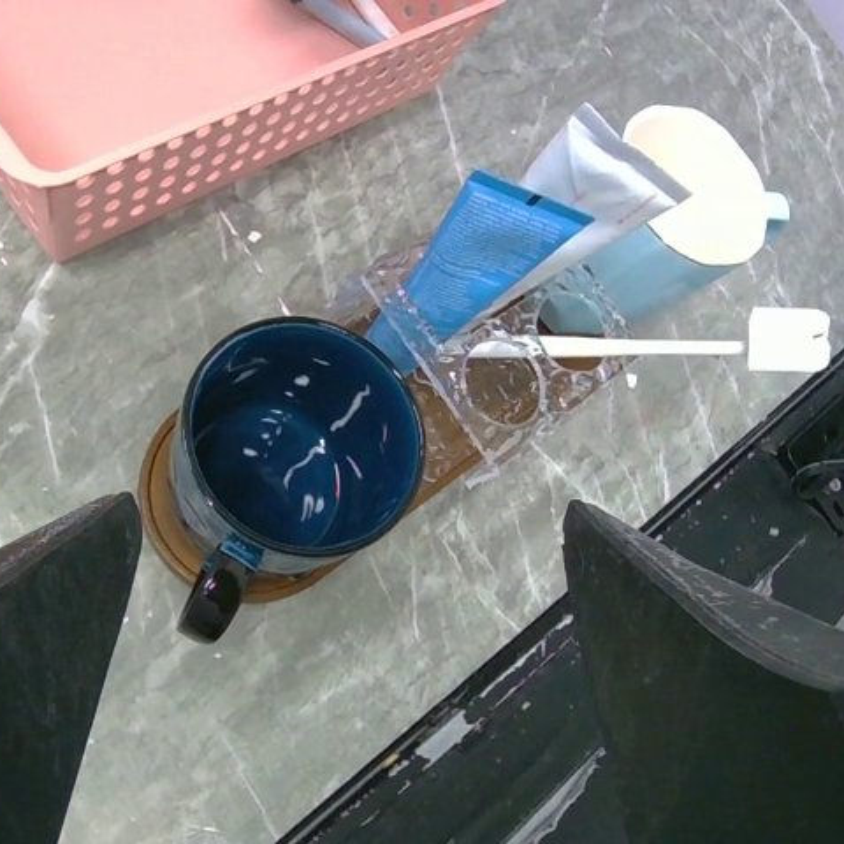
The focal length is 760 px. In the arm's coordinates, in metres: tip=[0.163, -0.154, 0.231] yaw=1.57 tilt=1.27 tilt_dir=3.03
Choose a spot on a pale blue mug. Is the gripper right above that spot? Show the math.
Pale blue mug: at (647, 276)
Going straight down, the gripper lands at: (238, 594)
Offset right in the picture ~ 0.170 m
Offset up in the picture ~ 0.149 m
Picture right, in the arm's axes = (cos(yaw), sin(yaw)) = (cos(1.57), sin(1.57)) = (0.001, 1.000)
Picture up, in the arm's axes = (-sin(yaw), cos(yaw)) = (-1.000, 0.001)
Move = offset right * picture right + offset up * picture up = 0.170 * (0.001, 1.000) + 0.149 * (-1.000, 0.001) = (-0.149, 0.170) m
New position = tip + move = (0.163, -0.154) + (-0.149, 0.170) = (0.014, 0.016) m
Distance to move = sqrt((-0.149)**2 + 0.170**2) = 0.226 m
Lined up (within 0.02 m)? 0.226 >= 0.02, so no
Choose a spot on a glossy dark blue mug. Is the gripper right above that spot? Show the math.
Glossy dark blue mug: at (296, 461)
Going straight down, the gripper lands at: (238, 594)
Offset right in the picture ~ 0.034 m
Offset up in the picture ~ 0.072 m
Picture right, in the arm's axes = (cos(yaw), sin(yaw)) = (cos(1.57), sin(1.57)) = (0.001, 1.000)
Picture up, in the arm's axes = (-sin(yaw), cos(yaw)) = (-1.000, 0.001)
Move = offset right * picture right + offset up * picture up = 0.034 * (0.001, 1.000) + 0.072 * (-1.000, 0.001) = (-0.072, 0.034) m
New position = tip + move = (0.163, -0.154) + (-0.072, 0.034) = (0.091, -0.120) m
Distance to move = sqrt((-0.072)**2 + 0.034**2) = 0.080 m
Lined up (within 0.02 m)? 0.080 >= 0.02, so no
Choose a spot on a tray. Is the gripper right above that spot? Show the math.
Tray: at (120, 101)
Going straight down, the gripper lands at: (238, 594)
Offset right in the picture ~ -0.068 m
Offset up in the picture ~ 0.270 m
Picture right, in the arm's axes = (cos(yaw), sin(yaw)) = (cos(1.57), sin(1.57)) = (0.001, 1.000)
Picture up, in the arm's axes = (-sin(yaw), cos(yaw)) = (-1.000, 0.001)
Move = offset right * picture right + offset up * picture up = -0.068 * (0.001, 1.000) + 0.270 * (-1.000, 0.001) = (-0.270, -0.068) m
New position = tip + move = (0.163, -0.154) + (-0.270, -0.068) = (-0.107, -0.222) m
Distance to move = sqrt((-0.270)**2 + (-0.068)**2) = 0.278 m
Lined up (within 0.02 m)? 0.278 >= 0.02, so no
